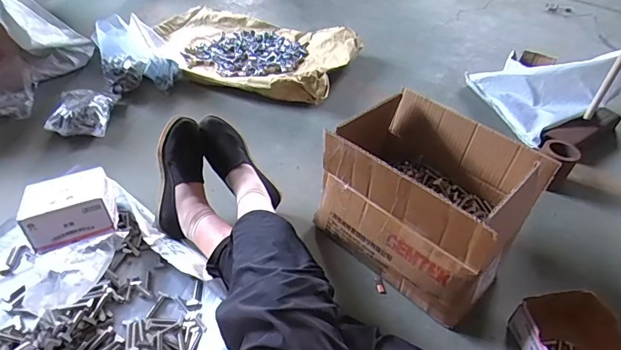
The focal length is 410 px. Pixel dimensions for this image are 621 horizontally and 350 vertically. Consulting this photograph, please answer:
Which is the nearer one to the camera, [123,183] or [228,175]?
[228,175]

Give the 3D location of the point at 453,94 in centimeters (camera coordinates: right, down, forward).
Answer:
(51.0, -28.9, 148.3)

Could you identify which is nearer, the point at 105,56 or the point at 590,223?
the point at 590,223

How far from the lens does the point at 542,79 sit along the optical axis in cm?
129.3

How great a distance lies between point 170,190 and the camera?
0.84 m

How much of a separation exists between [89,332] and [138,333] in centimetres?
7.9

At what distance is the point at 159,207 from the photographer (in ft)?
2.86

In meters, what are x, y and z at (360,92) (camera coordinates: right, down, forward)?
(0.171, -0.279, 1.404)

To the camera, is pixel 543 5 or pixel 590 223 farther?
pixel 543 5

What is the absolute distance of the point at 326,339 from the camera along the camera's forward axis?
450 mm

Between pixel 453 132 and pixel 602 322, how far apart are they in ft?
1.38

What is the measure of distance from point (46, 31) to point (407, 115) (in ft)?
3.55

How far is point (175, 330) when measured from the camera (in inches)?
28.18

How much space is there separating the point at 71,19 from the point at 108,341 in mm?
1767

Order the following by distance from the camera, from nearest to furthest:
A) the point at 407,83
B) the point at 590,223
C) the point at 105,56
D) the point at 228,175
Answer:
the point at 228,175 → the point at 590,223 → the point at 105,56 → the point at 407,83

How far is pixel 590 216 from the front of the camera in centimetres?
101.8

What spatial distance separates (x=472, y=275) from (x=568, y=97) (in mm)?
917

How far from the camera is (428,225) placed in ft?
2.21

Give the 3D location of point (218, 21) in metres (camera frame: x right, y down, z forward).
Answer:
(-0.373, -0.622, 1.683)

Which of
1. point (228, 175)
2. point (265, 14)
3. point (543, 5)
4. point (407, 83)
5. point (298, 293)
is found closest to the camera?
point (298, 293)

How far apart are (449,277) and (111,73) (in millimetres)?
1095

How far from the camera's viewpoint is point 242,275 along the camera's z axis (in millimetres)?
566

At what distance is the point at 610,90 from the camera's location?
1.20 metres
